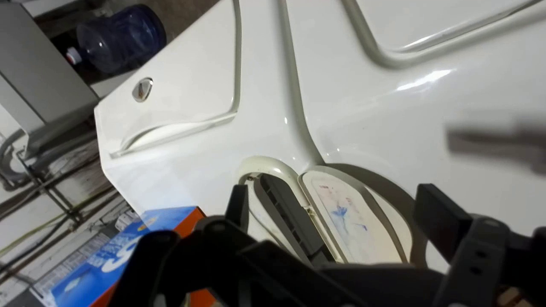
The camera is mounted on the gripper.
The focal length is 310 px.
Relative to the spot at pixel (376, 24), the spot at pixel (196, 92) is further back by 19.9 centimetres.
From the viewpoint of this photo, the spot at pixel (451, 105) is 21.5 centimetres away.
The segment joining the spot at pixel (357, 186) and the spot at pixel (396, 282) has a length of 21.8 centimetres.
A straight line from the spot at pixel (196, 92) to the spot at pixel (376, 24) would be 27.2 centimetres long.
A string stretched from the spot at pixel (16, 221) to the spot at pixel (483, 149) would measure 254.1 centimetres.
